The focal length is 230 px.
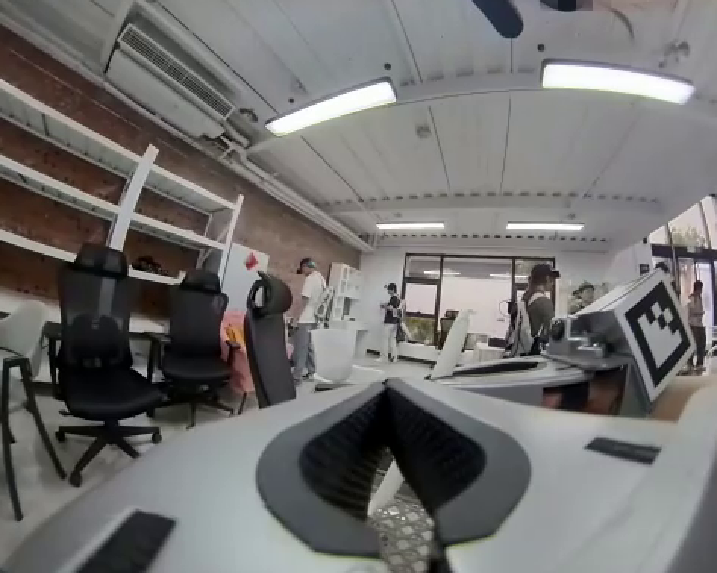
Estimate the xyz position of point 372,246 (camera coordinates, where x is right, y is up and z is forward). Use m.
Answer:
(0.296, 0.879, 4.896)

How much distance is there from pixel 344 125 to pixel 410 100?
0.848 m

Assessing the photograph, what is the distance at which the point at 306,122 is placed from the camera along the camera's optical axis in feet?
5.024

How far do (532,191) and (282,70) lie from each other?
3065 millimetres

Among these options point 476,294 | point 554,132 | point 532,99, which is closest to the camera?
point 532,99

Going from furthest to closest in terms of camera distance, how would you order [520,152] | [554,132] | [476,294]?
[476,294]
[520,152]
[554,132]

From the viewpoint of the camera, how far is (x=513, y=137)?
1583mm

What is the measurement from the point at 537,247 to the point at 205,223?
5.398m

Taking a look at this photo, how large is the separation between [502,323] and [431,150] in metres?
3.437

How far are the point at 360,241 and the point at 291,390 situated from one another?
12.210ft

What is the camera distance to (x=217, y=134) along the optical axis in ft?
5.891

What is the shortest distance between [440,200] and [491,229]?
5.058 ft

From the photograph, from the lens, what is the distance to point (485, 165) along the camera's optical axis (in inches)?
82.71

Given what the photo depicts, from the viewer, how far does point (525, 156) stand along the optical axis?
69.53 inches

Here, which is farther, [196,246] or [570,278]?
[570,278]

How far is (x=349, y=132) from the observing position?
2050 millimetres

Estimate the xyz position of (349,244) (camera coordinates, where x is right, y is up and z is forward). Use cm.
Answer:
(-20.4, 91.8, 494.4)

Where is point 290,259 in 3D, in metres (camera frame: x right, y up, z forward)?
(-1.060, 0.404, 3.456)

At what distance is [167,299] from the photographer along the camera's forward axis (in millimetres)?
1902

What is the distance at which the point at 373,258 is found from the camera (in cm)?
491.5

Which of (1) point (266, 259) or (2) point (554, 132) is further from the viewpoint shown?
(1) point (266, 259)

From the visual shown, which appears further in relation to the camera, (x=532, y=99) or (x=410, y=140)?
(x=410, y=140)

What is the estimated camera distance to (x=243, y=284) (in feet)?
7.078
